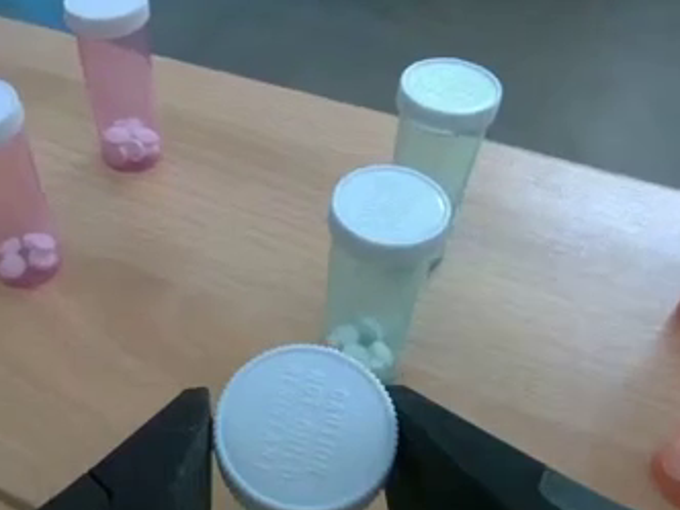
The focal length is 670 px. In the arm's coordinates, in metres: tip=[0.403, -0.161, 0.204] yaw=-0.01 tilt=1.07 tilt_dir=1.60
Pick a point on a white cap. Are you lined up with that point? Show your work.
White cap: at (304, 435)
Going straight down, the gripper lands at: (307, 412)
Error right in the image ≈ -0.001 m
Error up in the image ≈ -0.011 m
Image right, in the arm's axes = (cos(yaw), sin(yaw)) = (cos(-0.01), sin(-0.01)) = (1.000, -0.010)
Image up, in the arm's axes = (-sin(yaw), cos(yaw)) = (0.010, 1.000)
Move = error right * image right + error up * image up = -0.001 * (1.000, -0.010) + (-0.011) * (0.010, 1.000) = (-0.001, -0.011) m
Goal = tip + move = (0.403, -0.161) + (-0.001, -0.011) = (0.402, -0.172) m
Length of the move = sqrt((-0.001)^2 + (-0.011)^2) = 0.011 m
Lined up (within 0.02 m)? 0.011 < 0.02, so yes
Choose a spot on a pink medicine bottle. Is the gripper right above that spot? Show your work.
Pink medicine bottle: at (109, 11)
Going straight down, the gripper lands at: (307, 412)
Error right in the image ≈ -0.052 m
Error up in the image ≈ 0.140 m
Image right, in the arm's axes = (cos(yaw), sin(yaw)) = (cos(-0.01), sin(-0.01)) = (1.000, -0.010)
Image up, in the arm's axes = (-sin(yaw), cos(yaw)) = (0.010, 1.000)
Move = error right * image right + error up * image up = -0.052 * (1.000, -0.010) + 0.140 * (0.010, 1.000) = (-0.051, 0.141) m
Goal = tip + move = (0.403, -0.161) + (-0.051, 0.141) = (0.352, -0.020) m
Length of the move = sqrt((-0.051)^2 + 0.141^2) = 0.150 m
Lined up (within 0.02 m)? 0.150 >= 0.02, so no
